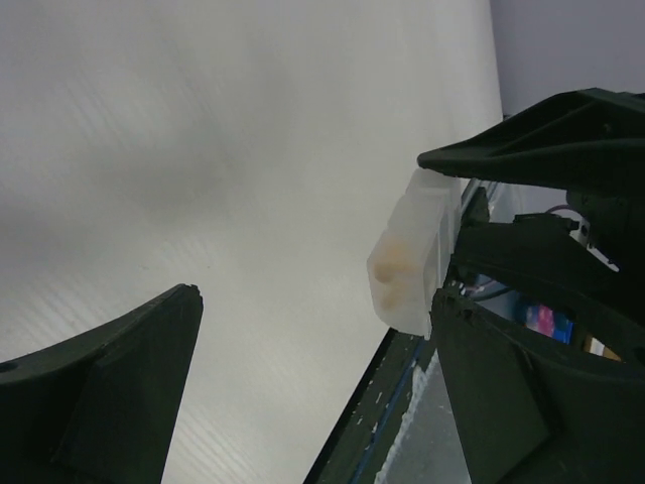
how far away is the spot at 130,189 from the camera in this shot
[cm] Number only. 20.4
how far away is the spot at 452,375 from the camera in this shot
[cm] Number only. 12.4
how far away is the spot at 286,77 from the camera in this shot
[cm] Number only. 28.3
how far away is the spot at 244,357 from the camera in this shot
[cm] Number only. 27.6
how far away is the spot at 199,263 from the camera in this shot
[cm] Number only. 24.1
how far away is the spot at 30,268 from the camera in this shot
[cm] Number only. 17.3
